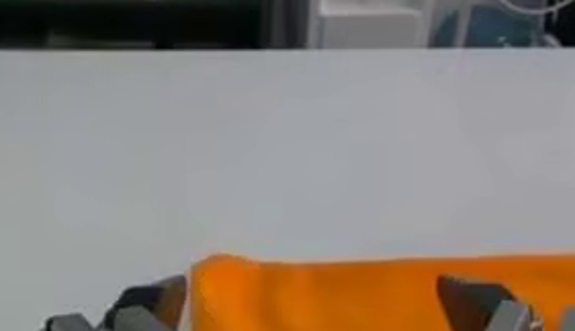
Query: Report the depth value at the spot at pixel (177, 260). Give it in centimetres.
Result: 31.5 centimetres
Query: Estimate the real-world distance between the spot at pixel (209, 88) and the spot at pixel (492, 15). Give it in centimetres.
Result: 148.0 centimetres
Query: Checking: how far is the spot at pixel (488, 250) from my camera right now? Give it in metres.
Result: 0.331 metres
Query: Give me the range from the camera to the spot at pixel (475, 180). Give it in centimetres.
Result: 38.1 centimetres
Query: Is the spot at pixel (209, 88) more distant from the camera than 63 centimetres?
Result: no
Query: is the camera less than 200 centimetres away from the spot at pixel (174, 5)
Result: yes
